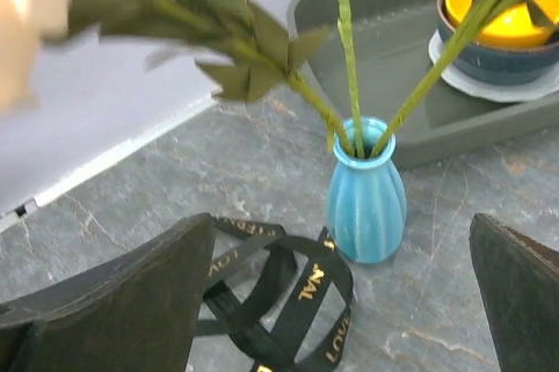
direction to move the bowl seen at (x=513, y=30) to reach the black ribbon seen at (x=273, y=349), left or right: left
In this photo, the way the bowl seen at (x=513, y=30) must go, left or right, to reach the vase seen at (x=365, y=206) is left.
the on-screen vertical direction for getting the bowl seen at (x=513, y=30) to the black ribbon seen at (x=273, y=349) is down
